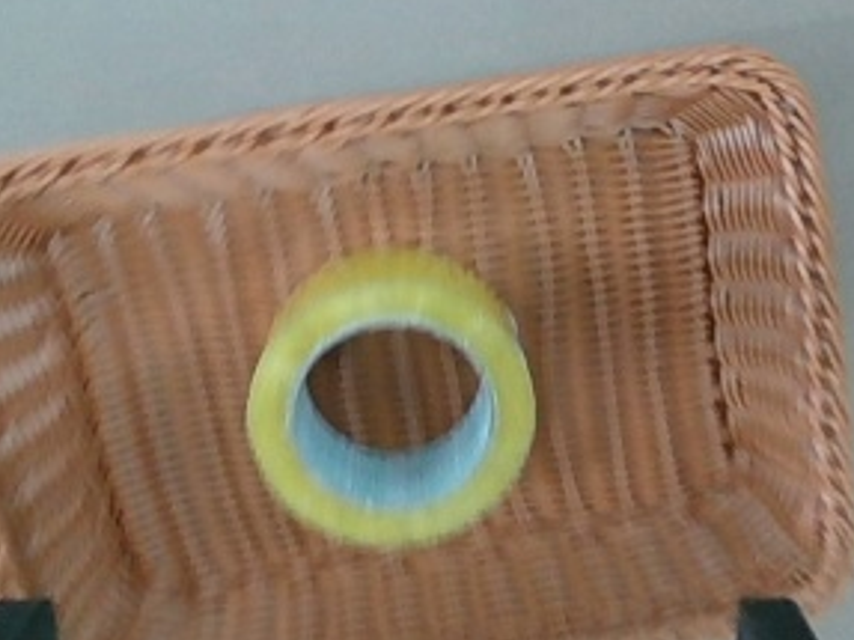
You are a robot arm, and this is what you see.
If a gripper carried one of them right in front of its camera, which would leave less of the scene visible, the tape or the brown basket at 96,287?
the brown basket
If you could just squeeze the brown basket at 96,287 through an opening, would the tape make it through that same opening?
yes
